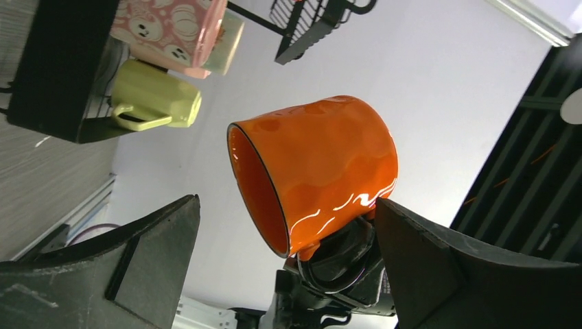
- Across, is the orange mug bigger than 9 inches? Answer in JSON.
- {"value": false}
